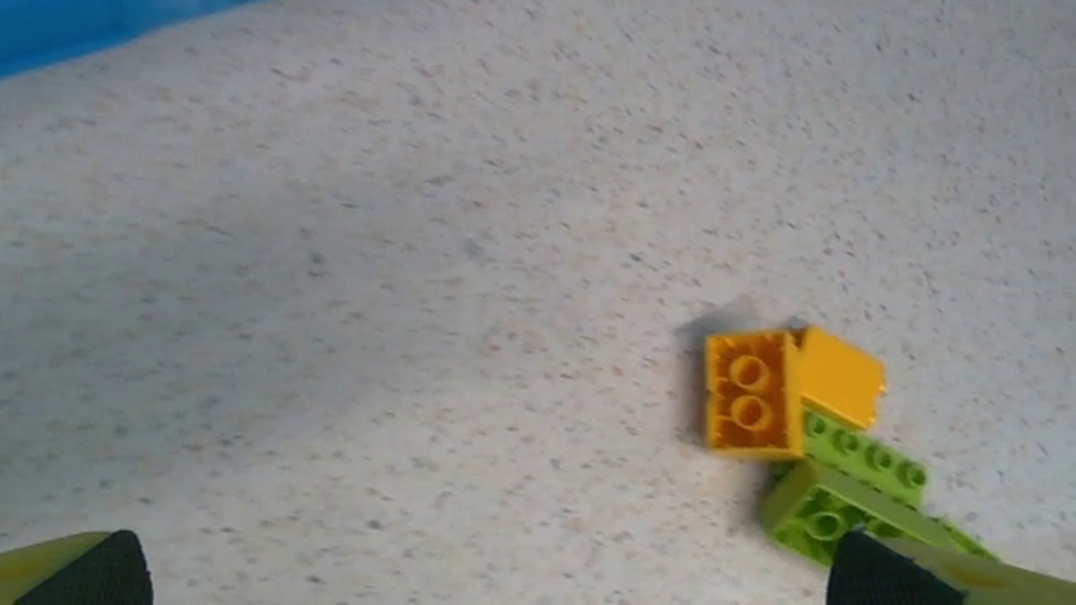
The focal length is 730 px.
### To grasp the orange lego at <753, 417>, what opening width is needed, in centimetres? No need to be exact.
Maybe 3 centimetres.

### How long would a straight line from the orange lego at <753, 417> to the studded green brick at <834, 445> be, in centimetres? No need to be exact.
Roughly 4 centimetres.

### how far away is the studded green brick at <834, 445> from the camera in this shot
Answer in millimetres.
Approximately 300 millimetres.

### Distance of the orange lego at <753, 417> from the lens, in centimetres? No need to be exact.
About 29 centimetres from the camera.

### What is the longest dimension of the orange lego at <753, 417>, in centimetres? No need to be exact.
It comes to about 5 centimetres.

